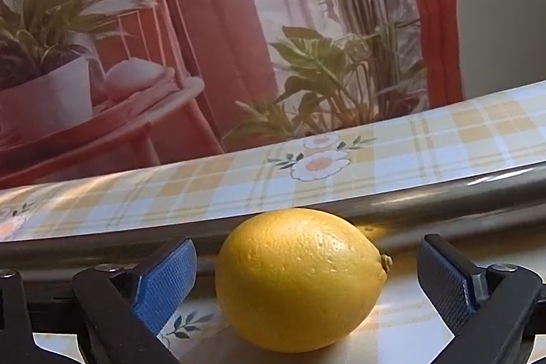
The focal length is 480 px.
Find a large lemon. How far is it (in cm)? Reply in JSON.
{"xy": [298, 277], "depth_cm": 15.6}
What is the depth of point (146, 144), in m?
0.663
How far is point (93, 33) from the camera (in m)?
0.590
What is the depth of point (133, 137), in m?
0.651
